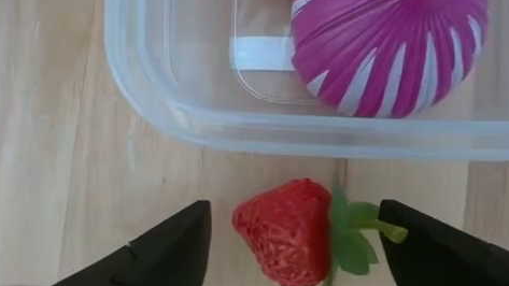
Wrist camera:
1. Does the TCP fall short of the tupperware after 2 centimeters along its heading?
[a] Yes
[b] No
a
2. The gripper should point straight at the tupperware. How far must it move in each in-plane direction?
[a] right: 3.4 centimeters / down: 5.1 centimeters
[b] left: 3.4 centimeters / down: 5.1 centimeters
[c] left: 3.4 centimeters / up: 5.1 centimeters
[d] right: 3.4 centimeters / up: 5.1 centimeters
c
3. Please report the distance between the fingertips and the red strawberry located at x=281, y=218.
1.3 centimeters
